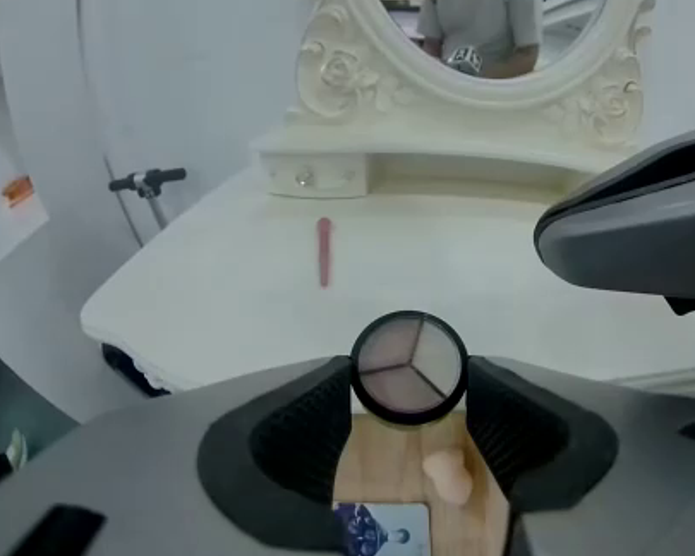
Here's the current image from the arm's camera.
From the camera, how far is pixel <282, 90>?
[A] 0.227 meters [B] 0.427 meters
B
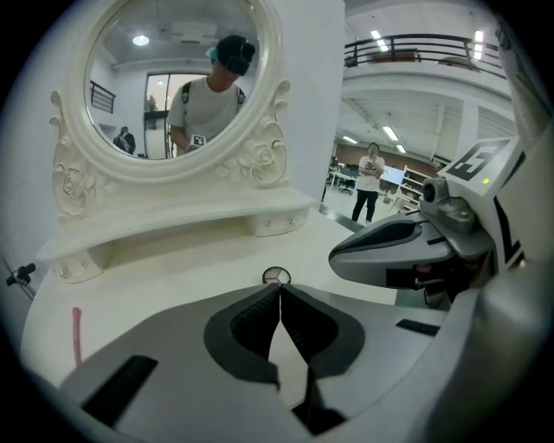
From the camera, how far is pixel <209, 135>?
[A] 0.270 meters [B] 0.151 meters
A
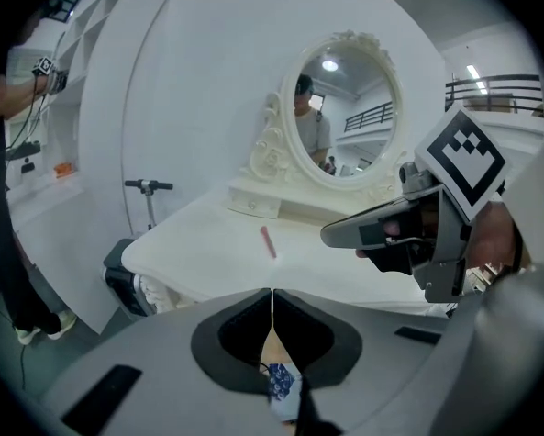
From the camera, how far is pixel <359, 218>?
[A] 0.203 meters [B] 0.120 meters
B
